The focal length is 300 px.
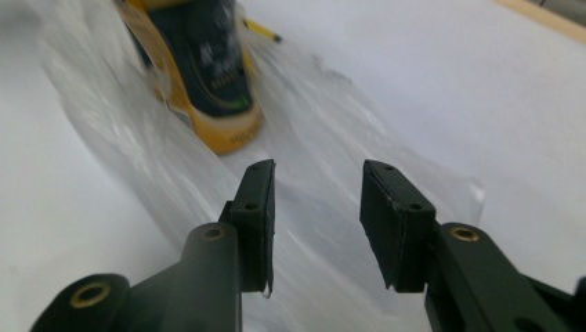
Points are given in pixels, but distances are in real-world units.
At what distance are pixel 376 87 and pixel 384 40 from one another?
0.206 ft

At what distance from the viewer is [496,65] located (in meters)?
0.26

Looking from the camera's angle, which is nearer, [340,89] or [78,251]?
[78,251]

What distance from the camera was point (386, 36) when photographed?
283 mm

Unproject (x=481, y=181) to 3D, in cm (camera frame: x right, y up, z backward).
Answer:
(12.8, -1.1, -20.3)

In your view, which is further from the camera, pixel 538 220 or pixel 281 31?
pixel 281 31

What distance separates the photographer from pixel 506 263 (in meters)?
0.06

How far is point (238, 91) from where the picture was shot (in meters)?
0.18

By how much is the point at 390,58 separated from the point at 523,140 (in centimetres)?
12.2

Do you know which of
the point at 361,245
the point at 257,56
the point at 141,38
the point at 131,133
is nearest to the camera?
the point at 141,38

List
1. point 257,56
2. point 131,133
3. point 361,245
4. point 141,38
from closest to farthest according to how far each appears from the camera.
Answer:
point 141,38 → point 361,245 → point 131,133 → point 257,56

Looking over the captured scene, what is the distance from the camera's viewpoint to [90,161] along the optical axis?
0.22m

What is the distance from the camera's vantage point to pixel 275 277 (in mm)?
173

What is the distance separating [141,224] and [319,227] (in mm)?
113

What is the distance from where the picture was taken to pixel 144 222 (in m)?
0.19

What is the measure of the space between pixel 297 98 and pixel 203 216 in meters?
0.12

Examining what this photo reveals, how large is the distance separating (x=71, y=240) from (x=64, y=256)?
0.034ft

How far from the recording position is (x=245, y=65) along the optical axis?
18.8cm

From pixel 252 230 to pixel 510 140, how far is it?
0.746 feet

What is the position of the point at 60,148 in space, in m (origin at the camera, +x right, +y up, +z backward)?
(-0.174, 0.013, -0.223)

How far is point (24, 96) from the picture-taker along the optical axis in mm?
253

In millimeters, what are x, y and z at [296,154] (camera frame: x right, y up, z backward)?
(3, 8, -215)

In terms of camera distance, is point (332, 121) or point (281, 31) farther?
point (281, 31)
